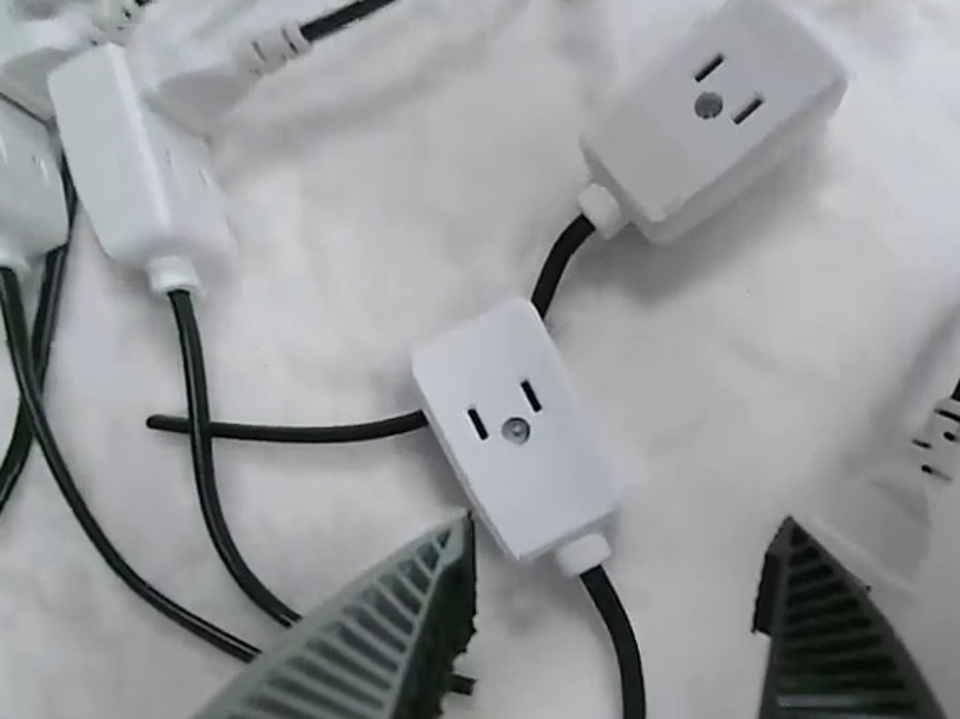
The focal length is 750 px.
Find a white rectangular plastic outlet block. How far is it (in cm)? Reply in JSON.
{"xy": [513, 429], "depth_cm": 15.4}
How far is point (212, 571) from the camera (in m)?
0.18
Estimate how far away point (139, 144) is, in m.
0.17
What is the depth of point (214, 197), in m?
0.19
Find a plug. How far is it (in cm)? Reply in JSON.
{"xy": [750, 84], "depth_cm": 14.9}
